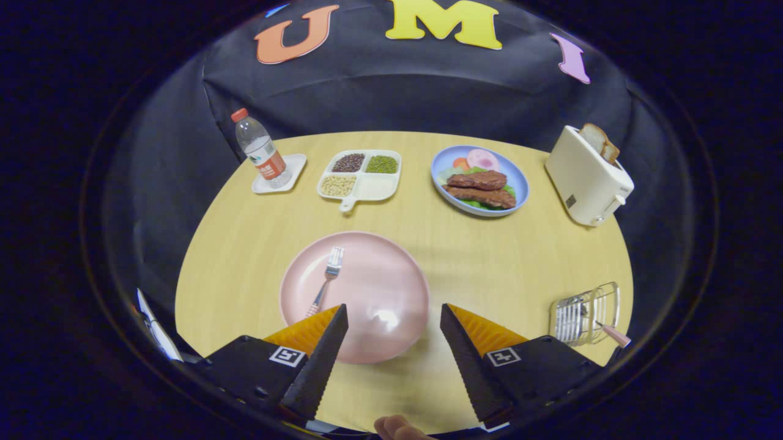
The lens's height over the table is 11.0 inches.
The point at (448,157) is 0.8 inches above the table.
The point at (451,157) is 0.8 inches above the table.
